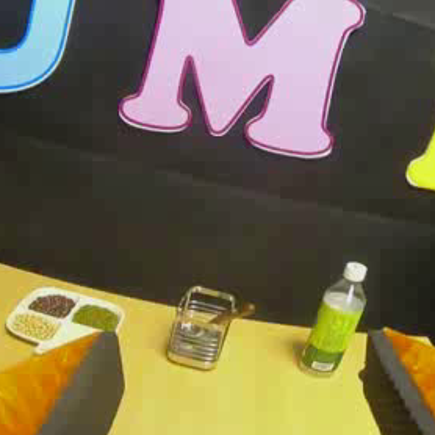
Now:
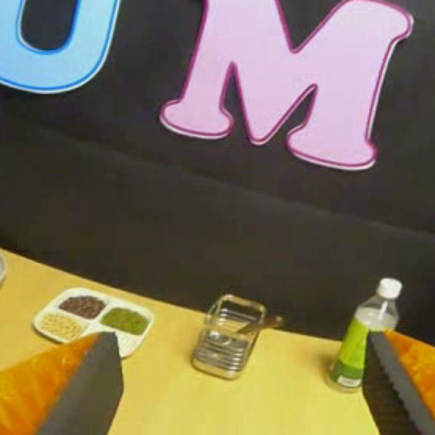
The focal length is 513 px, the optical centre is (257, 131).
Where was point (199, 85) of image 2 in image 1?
[156, 79]
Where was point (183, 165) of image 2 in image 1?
[143, 159]
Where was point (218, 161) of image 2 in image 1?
[177, 155]
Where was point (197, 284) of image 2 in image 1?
[160, 276]
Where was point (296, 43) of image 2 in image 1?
[251, 35]
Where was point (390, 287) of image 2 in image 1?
[356, 271]
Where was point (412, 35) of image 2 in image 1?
[364, 24]
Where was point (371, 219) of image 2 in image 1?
[330, 206]
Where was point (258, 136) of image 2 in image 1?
[217, 128]
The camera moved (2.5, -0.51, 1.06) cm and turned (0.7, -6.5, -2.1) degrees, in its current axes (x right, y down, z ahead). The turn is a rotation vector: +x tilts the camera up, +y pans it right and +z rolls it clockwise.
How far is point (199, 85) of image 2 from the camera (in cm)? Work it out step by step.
Match in image 1: (156, 79)
Lens distortion: too large to triangulate
Depth by eye ≈ 78.6 cm
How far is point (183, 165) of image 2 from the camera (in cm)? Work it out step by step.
Match in image 1: (143, 159)
Lens distortion: too large to triangulate
Depth by eye ≈ 81.2 cm
